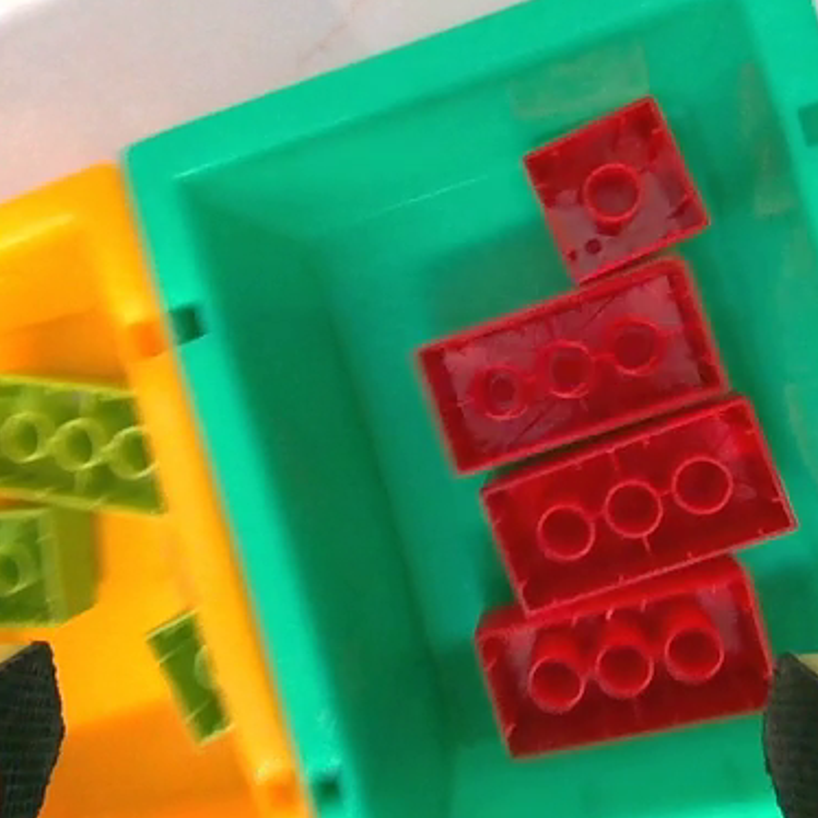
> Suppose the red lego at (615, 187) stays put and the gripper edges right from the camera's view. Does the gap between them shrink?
yes
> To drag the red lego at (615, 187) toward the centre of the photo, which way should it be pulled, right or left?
left
